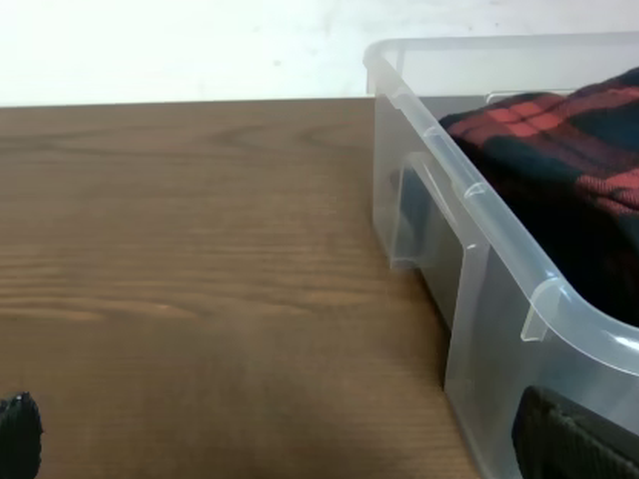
more distant: point (335, 212) or the container at pixel (493, 294)	point (335, 212)
sensor-to-point (504, 108) distance	27.8 centimeters
point (380, 338) or point (74, 472) nearer camera	point (74, 472)
